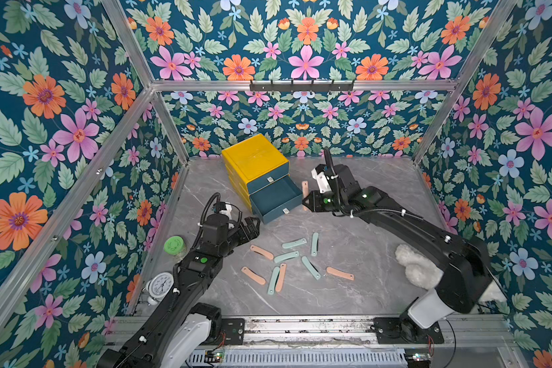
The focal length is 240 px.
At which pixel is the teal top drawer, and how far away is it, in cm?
(264, 180), 88.7 cm
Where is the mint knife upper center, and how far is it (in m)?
(303, 241), 0.940 m
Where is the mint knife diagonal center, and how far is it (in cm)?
(315, 272), 86.6 cm
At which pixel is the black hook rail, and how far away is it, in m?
(332, 87), 0.931 m
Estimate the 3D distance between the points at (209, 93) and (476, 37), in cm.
98.7
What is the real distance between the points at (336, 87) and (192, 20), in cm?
53.9
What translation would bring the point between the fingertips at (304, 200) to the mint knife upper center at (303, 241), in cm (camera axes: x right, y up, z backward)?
0.4, -16.7, -12.3
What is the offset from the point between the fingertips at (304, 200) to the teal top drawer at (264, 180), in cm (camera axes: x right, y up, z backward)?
-14.1, 6.9, -7.0
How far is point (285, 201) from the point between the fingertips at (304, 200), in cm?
9.6
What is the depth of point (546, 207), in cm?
65.1
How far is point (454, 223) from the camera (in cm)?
100.1
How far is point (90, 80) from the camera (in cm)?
69.1
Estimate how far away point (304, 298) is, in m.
0.82
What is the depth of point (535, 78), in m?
0.67
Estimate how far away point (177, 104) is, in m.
1.02
